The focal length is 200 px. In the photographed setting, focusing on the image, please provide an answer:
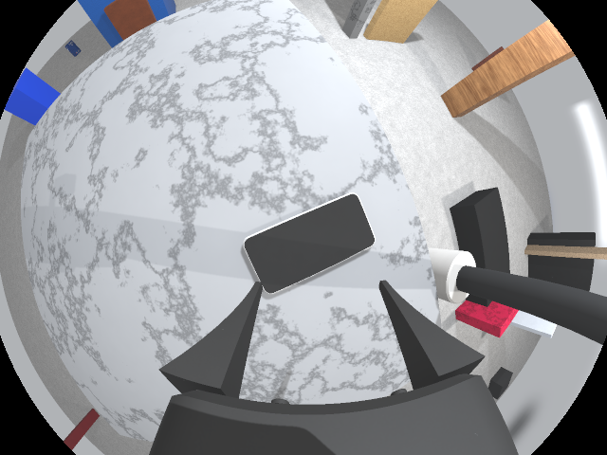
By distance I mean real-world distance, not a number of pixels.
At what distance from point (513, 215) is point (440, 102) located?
1.35m

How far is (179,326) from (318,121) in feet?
1.07

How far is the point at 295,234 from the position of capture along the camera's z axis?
222 millimetres

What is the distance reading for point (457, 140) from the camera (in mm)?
1072

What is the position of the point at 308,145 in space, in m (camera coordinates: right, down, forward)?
(0.006, -0.102, 0.234)

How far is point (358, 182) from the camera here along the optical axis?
243 mm

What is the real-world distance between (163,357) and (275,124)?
363mm

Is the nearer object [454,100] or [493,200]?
[493,200]

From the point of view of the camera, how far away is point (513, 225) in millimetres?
1203

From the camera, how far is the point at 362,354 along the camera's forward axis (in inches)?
9.48

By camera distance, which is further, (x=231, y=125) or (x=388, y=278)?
(x=388, y=278)

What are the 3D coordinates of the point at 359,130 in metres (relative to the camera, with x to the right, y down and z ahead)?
(0.077, -0.133, 0.245)

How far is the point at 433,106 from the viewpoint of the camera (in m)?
1.05

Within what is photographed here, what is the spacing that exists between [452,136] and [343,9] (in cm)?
147.5

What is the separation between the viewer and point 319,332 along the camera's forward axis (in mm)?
232

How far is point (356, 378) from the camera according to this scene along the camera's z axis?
0.24 metres

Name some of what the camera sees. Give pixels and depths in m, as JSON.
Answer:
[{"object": "phone", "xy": [309, 243], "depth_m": 0.224}]

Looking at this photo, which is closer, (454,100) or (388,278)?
(388,278)
